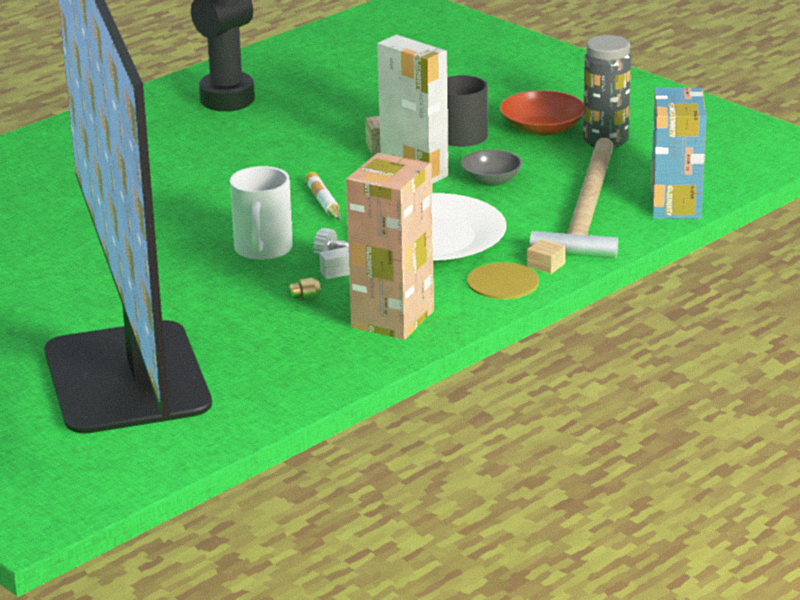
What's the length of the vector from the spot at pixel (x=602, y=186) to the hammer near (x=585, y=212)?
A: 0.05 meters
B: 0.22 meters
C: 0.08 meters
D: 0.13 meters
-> D
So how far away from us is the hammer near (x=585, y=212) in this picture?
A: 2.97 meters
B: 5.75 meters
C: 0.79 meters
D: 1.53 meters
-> A
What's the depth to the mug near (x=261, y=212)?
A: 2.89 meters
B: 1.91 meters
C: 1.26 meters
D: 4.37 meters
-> A
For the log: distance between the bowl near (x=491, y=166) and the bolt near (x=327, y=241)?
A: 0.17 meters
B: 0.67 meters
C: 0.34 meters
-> C
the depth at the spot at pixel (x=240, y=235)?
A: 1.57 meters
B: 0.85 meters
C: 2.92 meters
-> C
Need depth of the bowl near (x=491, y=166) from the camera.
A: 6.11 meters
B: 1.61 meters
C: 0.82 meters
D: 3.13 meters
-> D
